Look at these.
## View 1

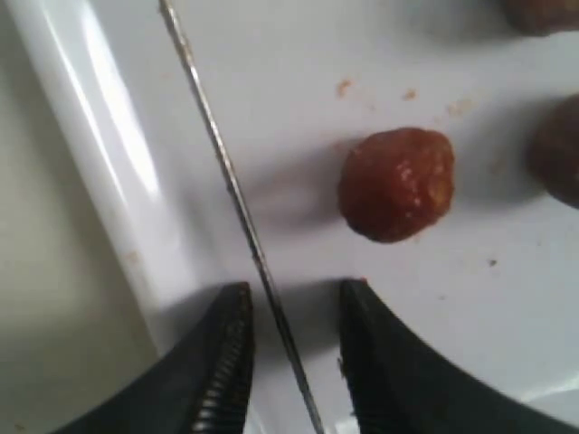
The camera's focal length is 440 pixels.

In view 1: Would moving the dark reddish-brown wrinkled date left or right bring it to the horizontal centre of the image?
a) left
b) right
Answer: a)
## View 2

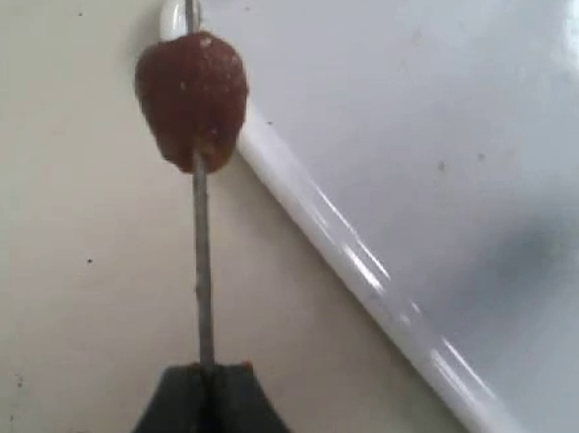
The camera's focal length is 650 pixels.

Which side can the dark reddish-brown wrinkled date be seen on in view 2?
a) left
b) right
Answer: a)
